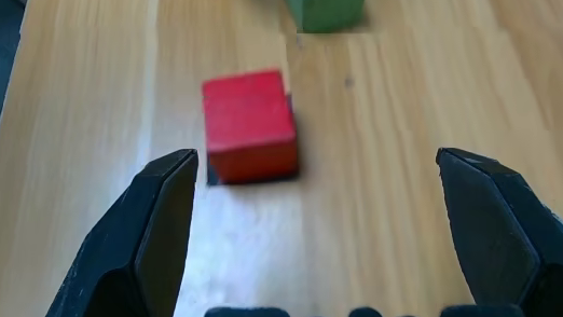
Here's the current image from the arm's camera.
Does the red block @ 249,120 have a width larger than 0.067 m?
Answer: no
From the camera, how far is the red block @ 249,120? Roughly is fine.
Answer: 0.20 m
